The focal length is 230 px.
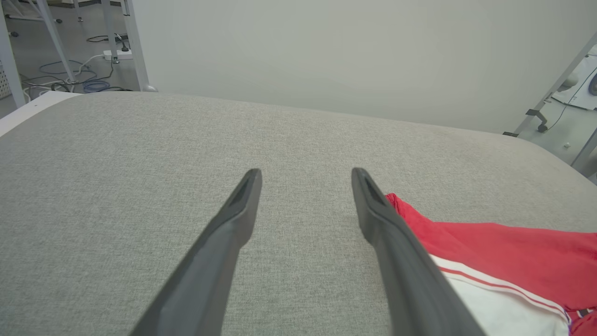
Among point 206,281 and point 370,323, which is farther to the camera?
point 370,323

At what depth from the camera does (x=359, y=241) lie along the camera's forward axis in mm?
225

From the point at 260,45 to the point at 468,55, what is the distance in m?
0.550

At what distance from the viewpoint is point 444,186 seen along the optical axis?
31.2 cm

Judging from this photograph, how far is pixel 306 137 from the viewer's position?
1.139ft

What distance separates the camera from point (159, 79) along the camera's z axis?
0.637 metres

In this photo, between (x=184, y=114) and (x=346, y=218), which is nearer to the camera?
(x=346, y=218)

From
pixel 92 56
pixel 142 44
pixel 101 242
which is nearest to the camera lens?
pixel 101 242

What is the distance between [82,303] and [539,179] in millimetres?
635

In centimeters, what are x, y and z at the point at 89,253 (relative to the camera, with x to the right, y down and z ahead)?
(-17.0, 7.6, 17.7)

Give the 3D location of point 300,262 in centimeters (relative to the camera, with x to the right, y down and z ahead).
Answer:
(0.3, 9.1, 20.1)

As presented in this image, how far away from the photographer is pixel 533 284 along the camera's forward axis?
210 mm

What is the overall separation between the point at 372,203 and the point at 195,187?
0.689ft

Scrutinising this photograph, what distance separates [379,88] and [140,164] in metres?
0.611

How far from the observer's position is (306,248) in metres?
0.210

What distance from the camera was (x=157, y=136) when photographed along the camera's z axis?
0.296 metres

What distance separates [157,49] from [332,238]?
2.141 feet

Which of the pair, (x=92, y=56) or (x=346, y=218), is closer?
(x=346, y=218)

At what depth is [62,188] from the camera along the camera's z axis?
0.217 meters

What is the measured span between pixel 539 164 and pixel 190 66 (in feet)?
2.773

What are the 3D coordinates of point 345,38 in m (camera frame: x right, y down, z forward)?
(0.121, -0.305, 0.567)

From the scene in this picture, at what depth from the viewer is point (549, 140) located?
185.6cm

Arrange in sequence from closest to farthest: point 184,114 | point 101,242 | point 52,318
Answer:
1. point 52,318
2. point 101,242
3. point 184,114
